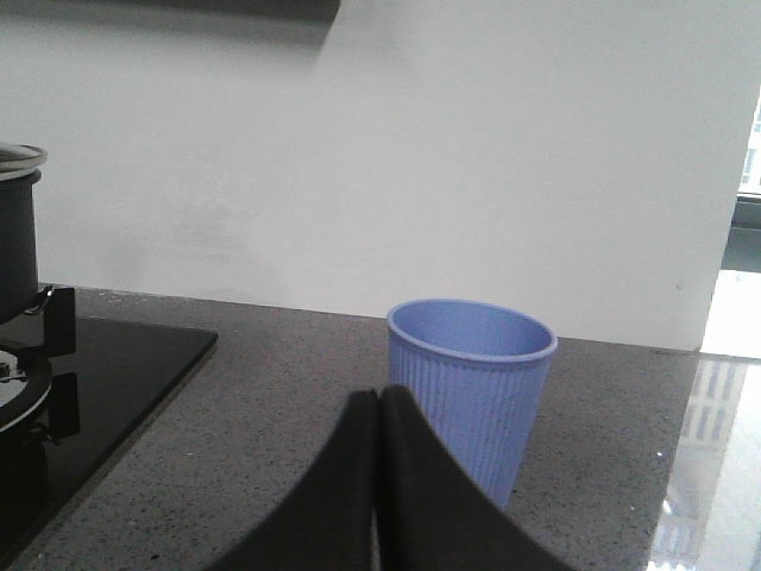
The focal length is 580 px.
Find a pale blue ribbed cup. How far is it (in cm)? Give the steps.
Pixel: (471, 359)
Edges: (389, 372), (533, 417)
Apparent size = √((533 - 389)² + (417 - 372)²) = 151 px
Real size ≈ 7.0 cm
Distance = focal length · real size / apparent size = 580 · 7.0 / 151 = 26.9 cm
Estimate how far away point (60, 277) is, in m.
0.618
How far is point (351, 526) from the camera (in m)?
0.068
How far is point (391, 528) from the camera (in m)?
0.079
